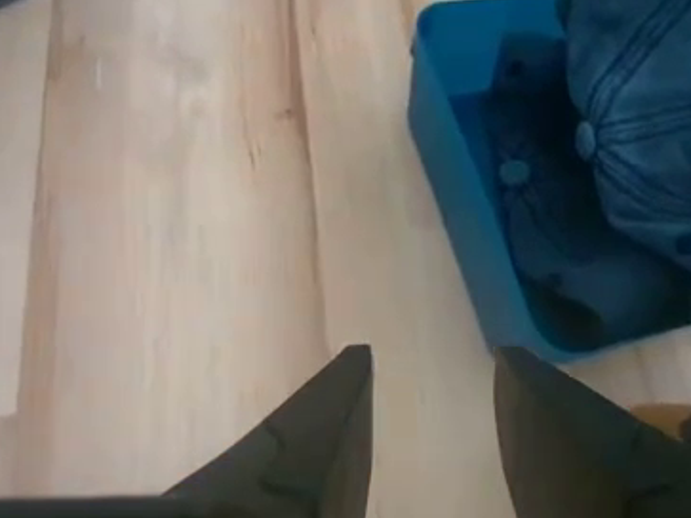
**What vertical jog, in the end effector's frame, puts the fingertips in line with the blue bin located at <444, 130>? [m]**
Up by 0.013 meters

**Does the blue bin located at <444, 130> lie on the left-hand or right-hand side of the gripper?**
Right

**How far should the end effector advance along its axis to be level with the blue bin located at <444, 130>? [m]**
~0.205 meters

